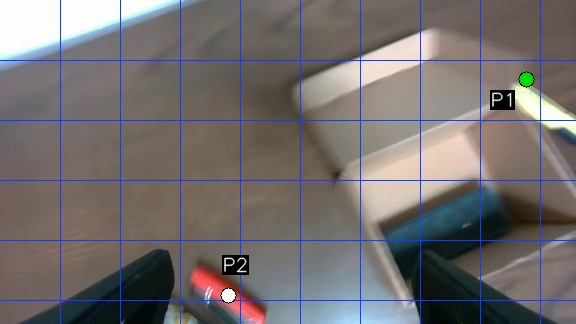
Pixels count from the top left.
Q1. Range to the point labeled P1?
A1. 0.399 metres.

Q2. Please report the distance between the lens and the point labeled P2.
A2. 0.349 metres.

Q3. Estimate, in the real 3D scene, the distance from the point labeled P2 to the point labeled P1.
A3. 0.487 metres.

